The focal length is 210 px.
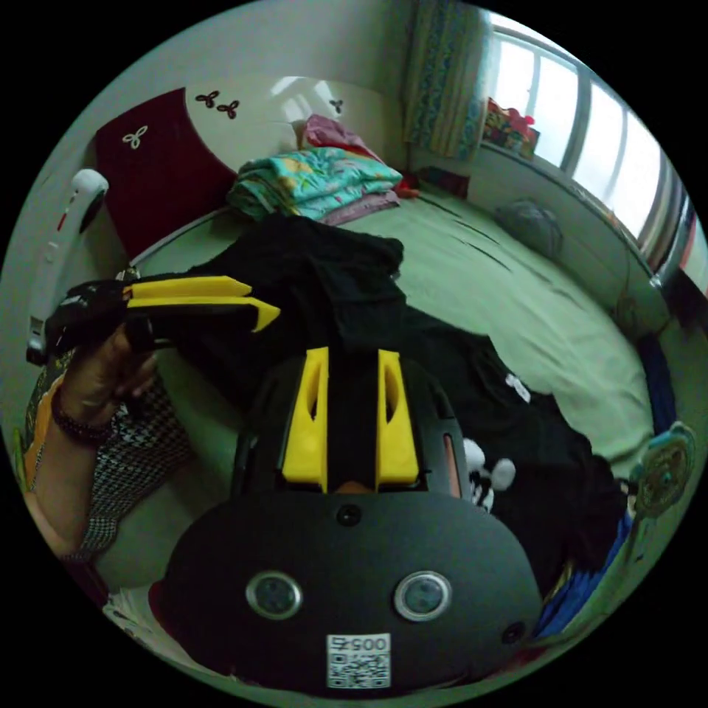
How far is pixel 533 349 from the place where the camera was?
0.526 meters

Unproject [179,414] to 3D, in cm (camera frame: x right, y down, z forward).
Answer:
(-39.5, 12.0, 35.7)

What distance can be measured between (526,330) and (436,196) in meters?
1.456

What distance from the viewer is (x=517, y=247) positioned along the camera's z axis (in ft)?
3.382

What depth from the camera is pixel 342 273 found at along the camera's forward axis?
1.362 feet

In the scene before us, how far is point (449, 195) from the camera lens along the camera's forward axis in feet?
4.666

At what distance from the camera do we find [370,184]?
81.4 centimetres

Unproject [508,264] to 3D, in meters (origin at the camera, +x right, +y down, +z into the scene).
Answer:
(0.784, -0.492, 0.835)

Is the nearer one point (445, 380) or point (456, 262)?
point (445, 380)

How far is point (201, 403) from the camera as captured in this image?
0.376 meters

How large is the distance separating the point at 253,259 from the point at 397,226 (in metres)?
0.764

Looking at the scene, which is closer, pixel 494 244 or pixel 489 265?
pixel 489 265

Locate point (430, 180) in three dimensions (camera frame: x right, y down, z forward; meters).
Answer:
(0.713, -1.724, 1.480)

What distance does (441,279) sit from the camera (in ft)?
2.135

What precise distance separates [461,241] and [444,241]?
125 millimetres

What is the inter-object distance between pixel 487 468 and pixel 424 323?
36.2 cm

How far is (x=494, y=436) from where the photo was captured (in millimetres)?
382

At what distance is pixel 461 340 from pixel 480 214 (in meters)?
1.581

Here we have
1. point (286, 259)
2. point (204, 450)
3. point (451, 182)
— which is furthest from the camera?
point (451, 182)

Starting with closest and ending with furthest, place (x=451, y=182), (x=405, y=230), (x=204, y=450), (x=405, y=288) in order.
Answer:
(x=204, y=450), (x=405, y=288), (x=405, y=230), (x=451, y=182)

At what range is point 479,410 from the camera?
0.413 meters

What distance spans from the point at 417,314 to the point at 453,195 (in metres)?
1.841

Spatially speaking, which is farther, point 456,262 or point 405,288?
point 456,262
